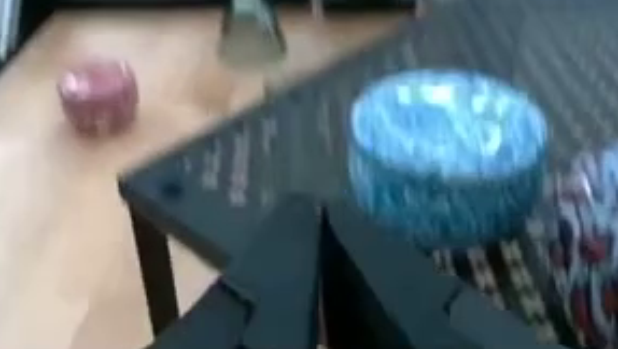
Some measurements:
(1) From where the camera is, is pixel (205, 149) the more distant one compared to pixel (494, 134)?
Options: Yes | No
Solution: Yes
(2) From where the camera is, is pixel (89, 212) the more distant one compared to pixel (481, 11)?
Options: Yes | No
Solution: Yes
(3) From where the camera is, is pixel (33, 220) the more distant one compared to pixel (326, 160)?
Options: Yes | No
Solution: Yes
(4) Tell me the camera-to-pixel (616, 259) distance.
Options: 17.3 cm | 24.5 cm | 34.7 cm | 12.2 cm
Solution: 17.3 cm
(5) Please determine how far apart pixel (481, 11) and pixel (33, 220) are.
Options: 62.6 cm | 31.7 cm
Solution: 31.7 cm
